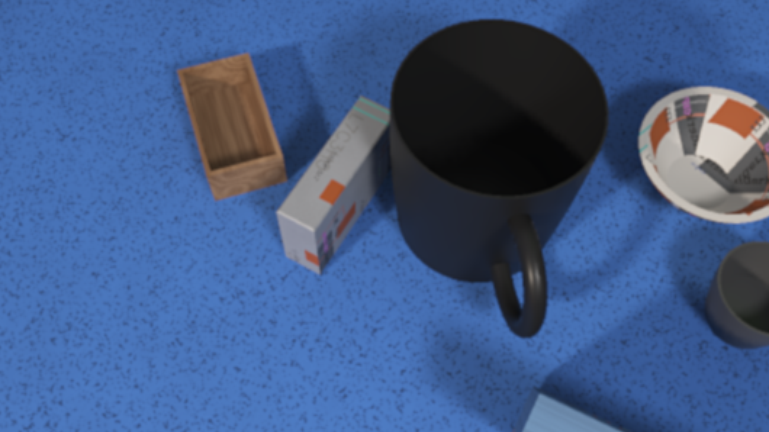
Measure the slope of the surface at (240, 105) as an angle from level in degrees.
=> 0
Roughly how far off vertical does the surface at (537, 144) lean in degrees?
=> 5
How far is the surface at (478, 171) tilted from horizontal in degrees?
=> 0
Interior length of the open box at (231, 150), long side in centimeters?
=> 6
